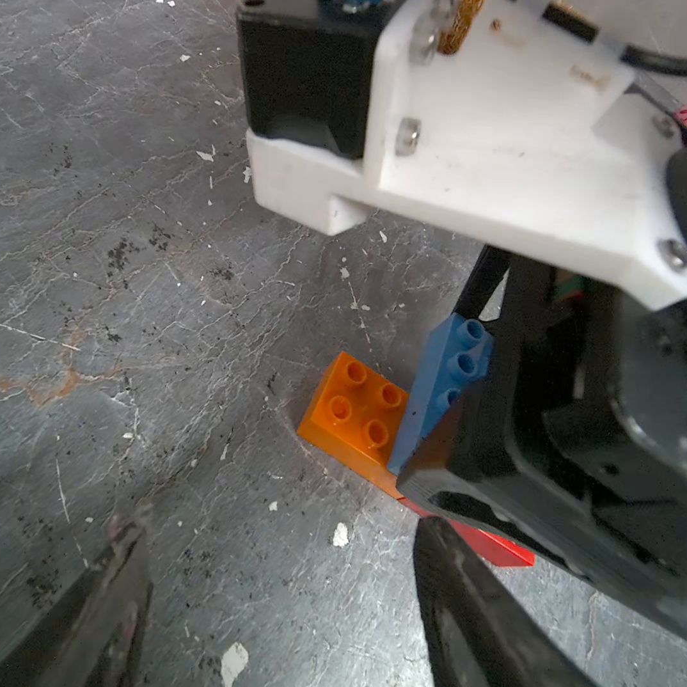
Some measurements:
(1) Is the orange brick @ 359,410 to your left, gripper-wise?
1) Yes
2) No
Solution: 2) No
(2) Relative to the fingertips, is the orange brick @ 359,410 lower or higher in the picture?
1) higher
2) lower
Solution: 1) higher
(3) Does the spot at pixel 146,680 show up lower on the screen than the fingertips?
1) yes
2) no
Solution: 1) yes
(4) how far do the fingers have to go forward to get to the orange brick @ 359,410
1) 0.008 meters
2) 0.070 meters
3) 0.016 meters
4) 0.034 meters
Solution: 2) 0.070 meters
